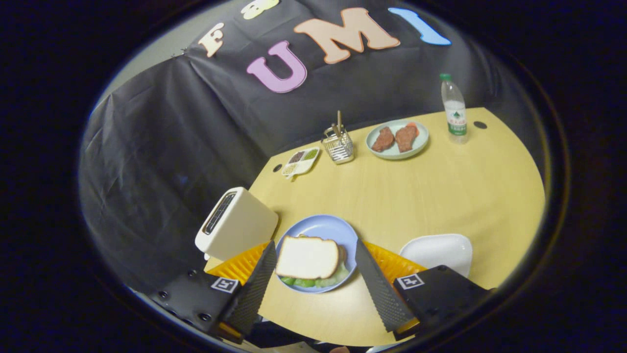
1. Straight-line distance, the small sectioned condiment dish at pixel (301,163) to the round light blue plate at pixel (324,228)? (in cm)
approximately 35.0 centimetres
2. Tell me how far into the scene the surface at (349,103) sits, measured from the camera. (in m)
approximately 0.637 metres
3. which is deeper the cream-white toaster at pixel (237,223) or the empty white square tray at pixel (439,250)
the cream-white toaster
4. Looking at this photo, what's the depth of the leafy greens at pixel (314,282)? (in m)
approximately 0.249 metres
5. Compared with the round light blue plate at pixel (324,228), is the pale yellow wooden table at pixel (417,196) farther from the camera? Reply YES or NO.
NO
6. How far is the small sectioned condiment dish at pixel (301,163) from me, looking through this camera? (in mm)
approximately 617 millimetres
